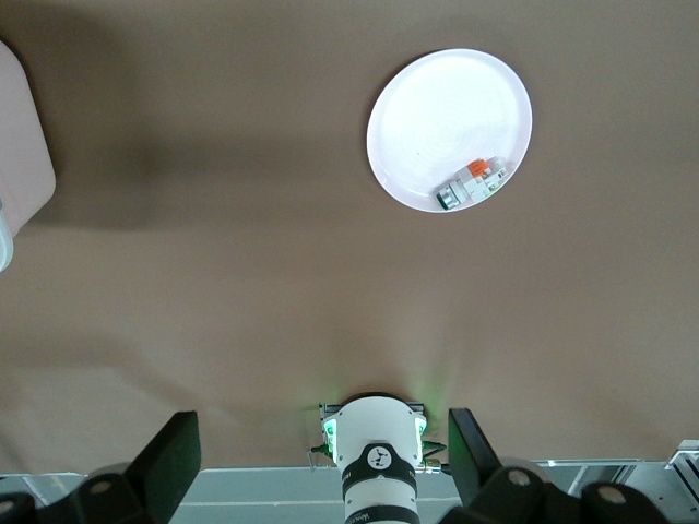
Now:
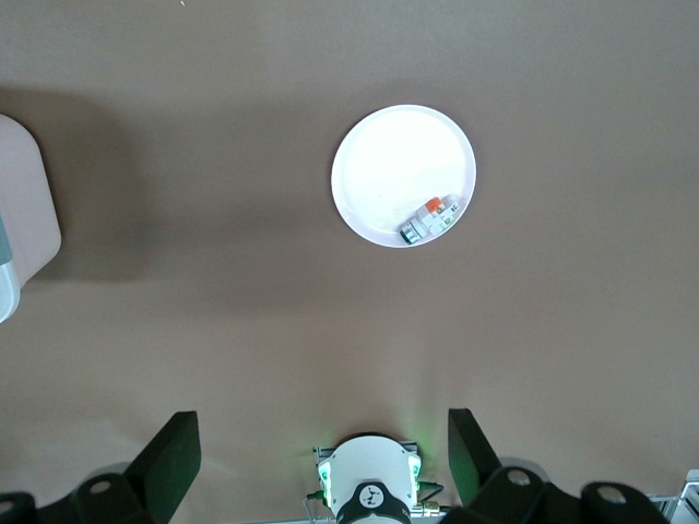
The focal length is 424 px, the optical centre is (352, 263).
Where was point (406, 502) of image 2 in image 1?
[412, 463]
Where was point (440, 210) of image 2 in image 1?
[486, 175]
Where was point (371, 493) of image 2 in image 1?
[380, 455]
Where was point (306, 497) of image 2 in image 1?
[310, 450]
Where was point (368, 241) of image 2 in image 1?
[400, 203]
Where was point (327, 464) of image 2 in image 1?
[333, 421]
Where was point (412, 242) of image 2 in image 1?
[448, 208]
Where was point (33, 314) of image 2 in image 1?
[26, 260]
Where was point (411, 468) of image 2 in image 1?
[417, 429]
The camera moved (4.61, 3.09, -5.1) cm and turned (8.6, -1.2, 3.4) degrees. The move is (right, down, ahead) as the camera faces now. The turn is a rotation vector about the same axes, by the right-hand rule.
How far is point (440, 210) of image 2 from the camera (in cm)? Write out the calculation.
Match in image 1: (486, 175)
Lens distortion: small
Corrected for the turn = (486, 175) rotated by (-8.6, 1.2, -3.4) degrees = (489, 232)
Disparity in x = 489 - 440 = 49 px
Pixels from centre = 489 - 352 = 137 px
Depth = (focal length · move right - pixels from centre · move ahead) / disparity = (424 · 4.61 - 137 · (-5.1)) / 49 = (1954.64 - (-698.7)) / 49 = 2653.34 / 49 = 54.1 cm
